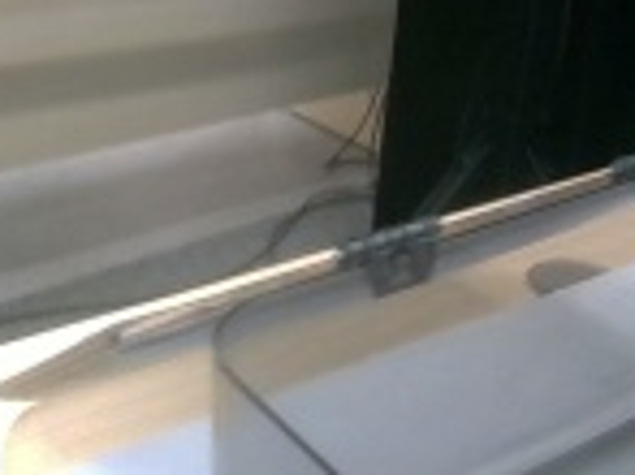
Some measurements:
- the spot at pixel column 624, row 300 observed depth (m): 0.31
- lens-to-spot at pixel column 304, row 23 distance (m): 1.72
- estimated depth of the spot at pixel column 434, row 213 (m): 1.57
- the spot at pixel column 624, row 88 z distance from camera (m): 1.51
- viewer distance to the spot at pixel column 438, row 131 (m): 1.53
